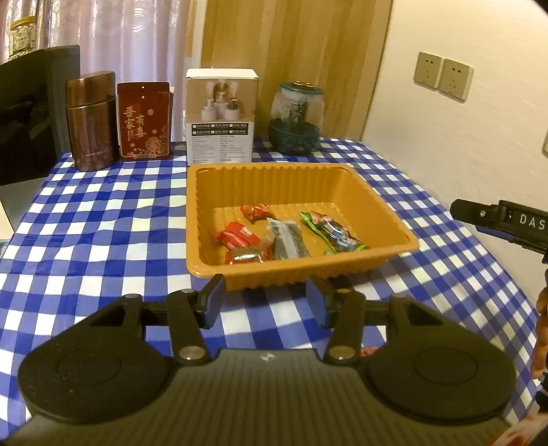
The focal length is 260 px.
Is the brown metal flask at (91, 120) or the orange tray at (393, 219) the nearer one?
The orange tray
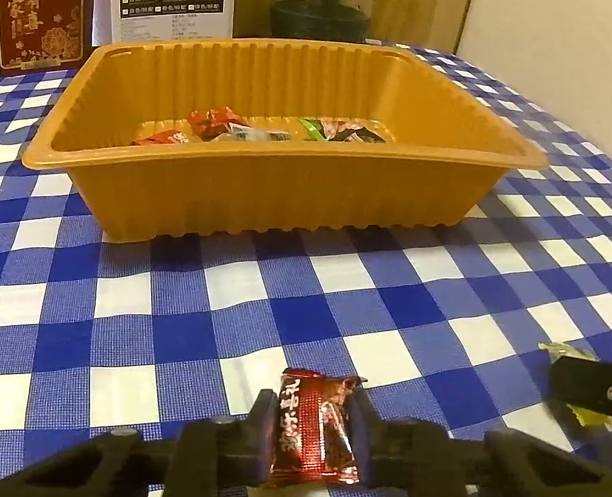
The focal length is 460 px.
Is the red box at (39, 3) or the point at (424, 370) the nearer one?
The point at (424, 370)
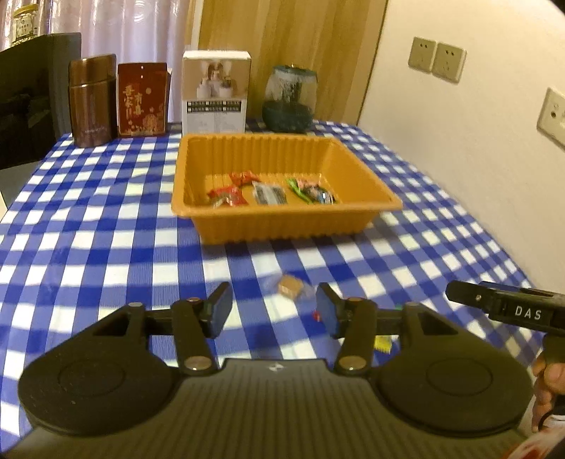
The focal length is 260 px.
Is the orange ribbed tray at (283, 226) or the brown tin at (92, 101) the nearer one?
The orange ribbed tray
